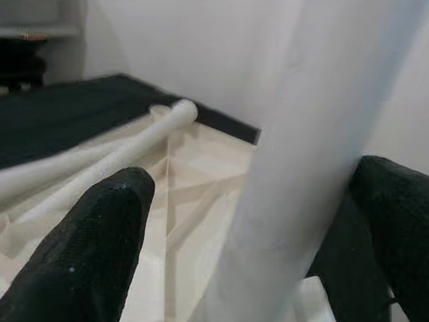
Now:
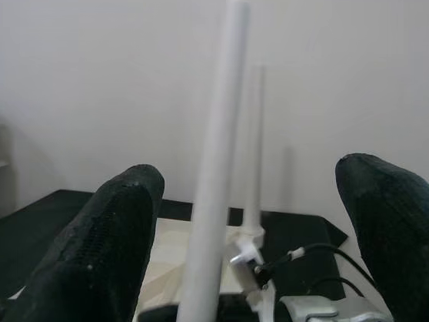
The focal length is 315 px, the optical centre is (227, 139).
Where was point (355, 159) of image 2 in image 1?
on the gripper
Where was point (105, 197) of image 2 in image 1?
on the gripper
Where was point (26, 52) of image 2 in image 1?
out of view
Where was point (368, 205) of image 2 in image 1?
on the gripper
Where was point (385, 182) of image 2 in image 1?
on the gripper
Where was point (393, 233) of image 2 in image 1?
on the gripper
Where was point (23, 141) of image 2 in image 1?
[96, 13]
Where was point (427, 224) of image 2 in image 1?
on the gripper
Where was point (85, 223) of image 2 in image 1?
on the gripper
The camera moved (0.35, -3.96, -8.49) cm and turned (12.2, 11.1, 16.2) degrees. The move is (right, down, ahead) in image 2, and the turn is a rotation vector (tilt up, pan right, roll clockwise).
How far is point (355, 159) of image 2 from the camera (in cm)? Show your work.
In image 1: it moves with the camera, so can't triangulate
Depth ≈ 9.2 cm
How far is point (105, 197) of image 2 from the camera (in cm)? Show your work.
In image 1: it moves with the camera, so can't triangulate
Depth ≈ 7.5 cm
